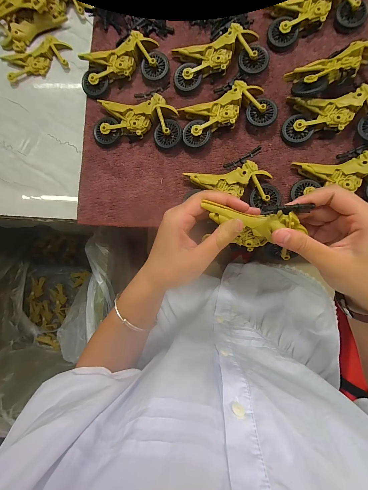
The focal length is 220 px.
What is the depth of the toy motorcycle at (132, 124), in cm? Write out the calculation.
Opposite edges: (94, 128), (181, 130)
Real size: about 11.4 cm
Size in the image = sqrt((181 - 94)^2 + (130 - 128)^2) = 87 px
Distance = focal length * real size / size in the image = 220 * 11.4 / 87 = 28.8 cm
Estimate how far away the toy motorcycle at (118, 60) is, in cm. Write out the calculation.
Opposite edges: (81, 84), (168, 60)
Real size: about 11.9 cm
Size in the image = sqrt((168 - 81)^2 + (84 - 60)^2) = 90 px
Distance = focal length * real size / size in the image = 220 * 11.9 / 90 = 29.1 cm
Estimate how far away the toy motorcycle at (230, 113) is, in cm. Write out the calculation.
Opposite edges: (181, 136), (276, 106)
Real size: about 12.5 cm
Size in the image = sqrt((276 - 181)^2 + (136 - 106)^2) = 100 px
Distance = focal length * real size / size in the image = 220 * 12.5 / 100 = 27.5 cm
